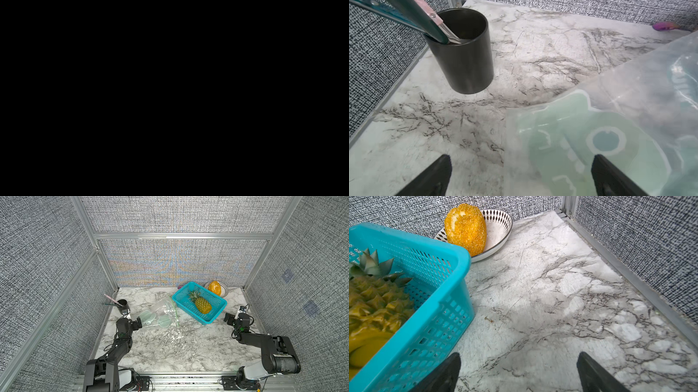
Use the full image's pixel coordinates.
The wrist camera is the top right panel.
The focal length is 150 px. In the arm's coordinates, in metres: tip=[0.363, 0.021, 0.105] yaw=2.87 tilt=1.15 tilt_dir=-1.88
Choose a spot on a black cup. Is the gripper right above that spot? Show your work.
Black cup: at (464, 63)
Spot straight below the gripper: (512, 180)
Offset right in the picture: about -0.069 m
Offset up in the picture: about 0.114 m
Picture right, in the arm's axes = (cos(yaw), sin(yaw)) = (cos(2.87), sin(2.87)) = (-0.963, 0.268)
Picture up, in the arm's axes = (-sin(yaw), cos(yaw)) = (-0.268, -0.963)
Move = offset right * picture right + offset up * picture up = -0.069 * (-0.963, 0.268) + 0.114 * (-0.268, -0.963) = (0.036, -0.128) m
New position = tip + move = (0.363, 0.021) + (0.036, -0.128) = (0.399, -0.107) m
Length of the move = sqrt(0.036^2 + (-0.128)^2) = 0.133 m
Lined up (within 0.02 m)? 0.133 >= 0.02, so no
